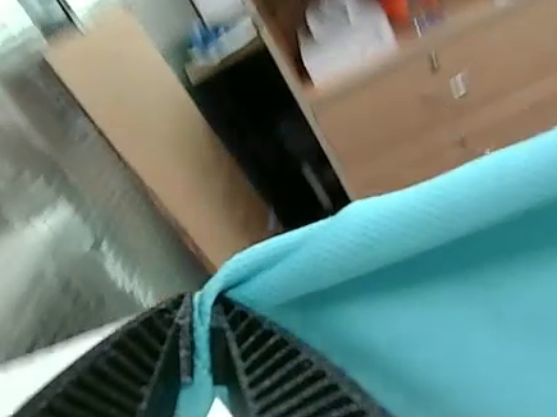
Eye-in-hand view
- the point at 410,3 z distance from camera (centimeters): 127.0
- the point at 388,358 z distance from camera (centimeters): 13.2
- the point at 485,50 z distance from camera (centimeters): 115.3
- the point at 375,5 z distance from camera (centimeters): 127.7
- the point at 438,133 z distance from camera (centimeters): 124.1
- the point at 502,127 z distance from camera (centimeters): 123.0
